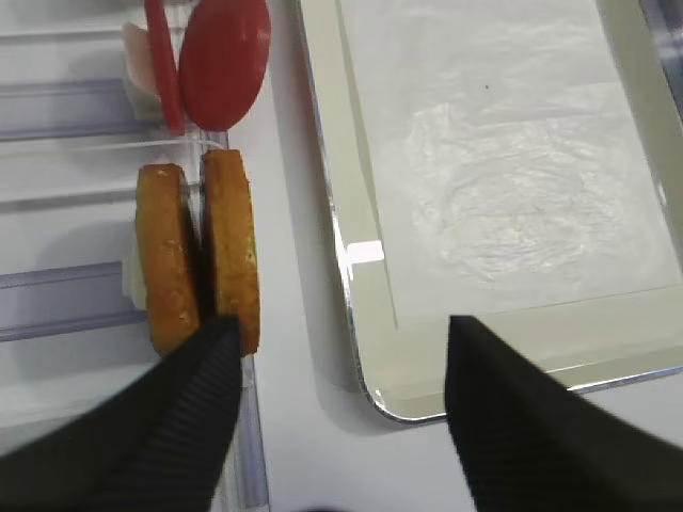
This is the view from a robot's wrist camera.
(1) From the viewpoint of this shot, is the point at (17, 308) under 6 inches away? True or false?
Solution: false
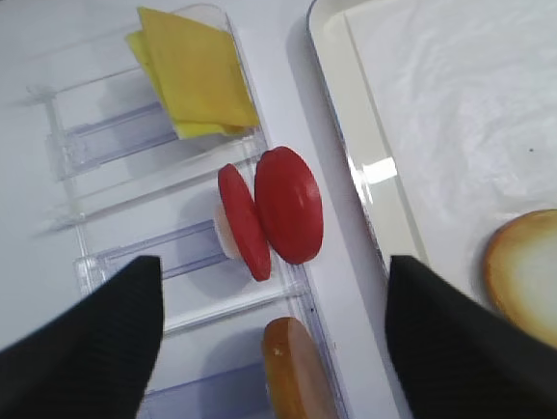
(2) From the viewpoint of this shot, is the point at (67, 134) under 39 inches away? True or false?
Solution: true
